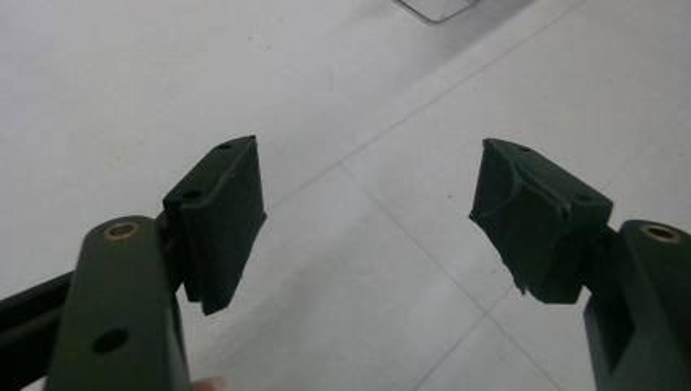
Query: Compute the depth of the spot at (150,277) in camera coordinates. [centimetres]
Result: 6.5 cm.
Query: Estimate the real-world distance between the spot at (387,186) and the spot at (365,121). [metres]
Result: 0.041 m.
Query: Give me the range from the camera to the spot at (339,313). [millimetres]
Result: 137 mm.
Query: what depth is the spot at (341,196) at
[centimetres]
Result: 16.3 cm.
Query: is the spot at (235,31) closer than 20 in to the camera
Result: Yes.
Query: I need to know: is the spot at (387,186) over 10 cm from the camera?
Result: Yes.
